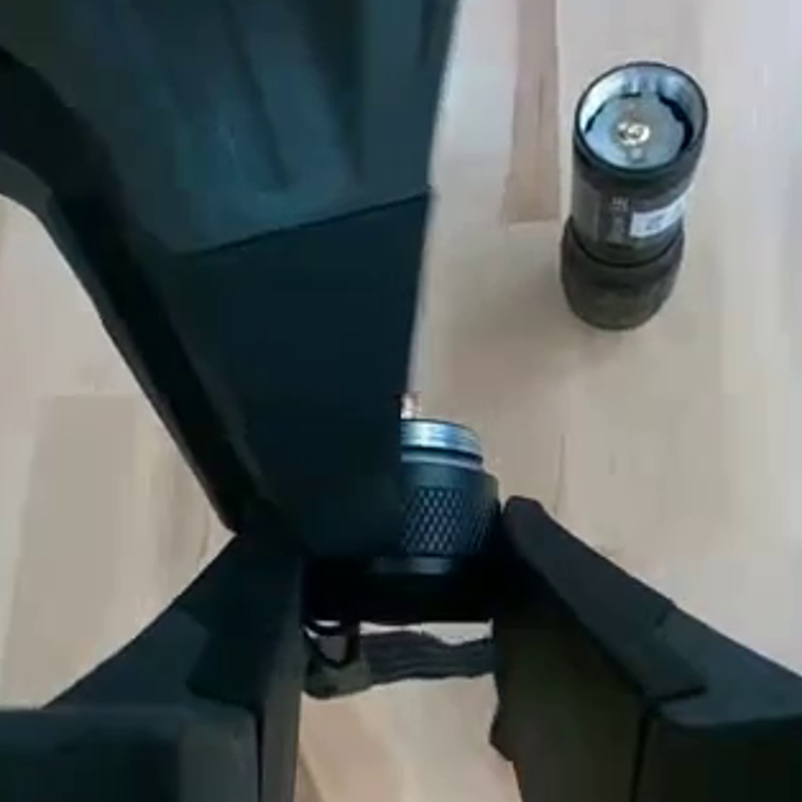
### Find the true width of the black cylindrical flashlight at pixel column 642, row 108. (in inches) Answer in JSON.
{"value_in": 1}

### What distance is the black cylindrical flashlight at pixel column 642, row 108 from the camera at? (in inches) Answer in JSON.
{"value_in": 7}

